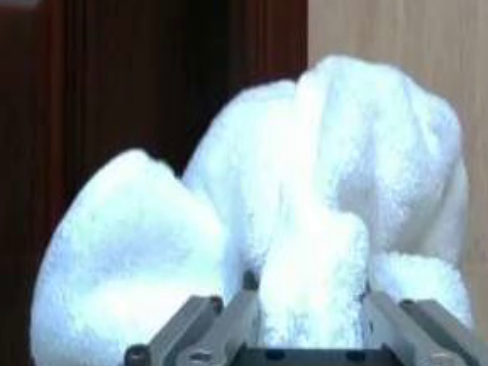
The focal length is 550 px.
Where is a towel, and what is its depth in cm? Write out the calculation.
Pixel: (322, 187)
Endpoints: (35, 360), (462, 157)
Apparent size = sqrt((462 - 35)^2 + (360 - 157)^2) = 473 px
Actual size ≈ 18.0 cm
Depth = focal length * actual size / apparent size = 550 * 18.0 / 473 = 20.9 cm
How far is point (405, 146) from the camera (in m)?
0.219
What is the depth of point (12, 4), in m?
0.539
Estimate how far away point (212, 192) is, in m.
0.218
